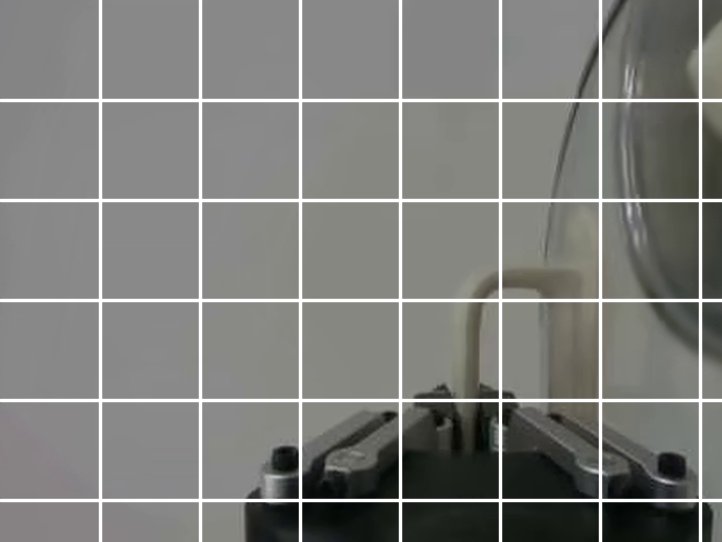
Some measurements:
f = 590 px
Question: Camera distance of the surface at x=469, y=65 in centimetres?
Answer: about 50.6 cm

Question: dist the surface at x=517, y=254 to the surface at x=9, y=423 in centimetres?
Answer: about 46.2 cm

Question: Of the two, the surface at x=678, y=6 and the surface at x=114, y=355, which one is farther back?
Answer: the surface at x=114, y=355

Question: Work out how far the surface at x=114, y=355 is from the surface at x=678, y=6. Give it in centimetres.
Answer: about 50.3 cm

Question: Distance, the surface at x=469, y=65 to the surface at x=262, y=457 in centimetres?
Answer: about 39.2 cm

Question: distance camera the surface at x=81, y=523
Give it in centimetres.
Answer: about 55.0 cm

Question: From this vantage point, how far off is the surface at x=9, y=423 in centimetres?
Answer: about 54.6 cm

